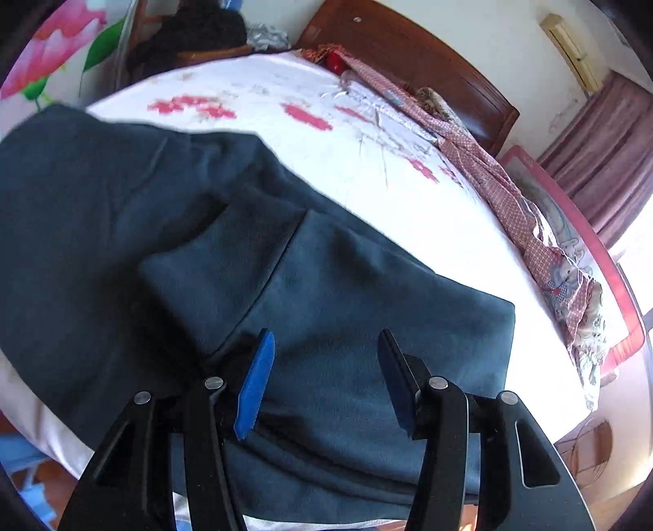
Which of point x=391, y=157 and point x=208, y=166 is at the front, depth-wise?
point x=208, y=166

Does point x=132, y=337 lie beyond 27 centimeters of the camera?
nope

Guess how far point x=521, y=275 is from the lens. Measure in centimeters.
54.6 centimeters

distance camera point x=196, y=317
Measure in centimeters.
12.3 centimeters

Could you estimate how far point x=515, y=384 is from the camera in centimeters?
27.3 centimeters

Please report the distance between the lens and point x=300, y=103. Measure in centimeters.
46.8 centimeters

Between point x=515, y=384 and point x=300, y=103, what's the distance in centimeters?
67.3 centimeters

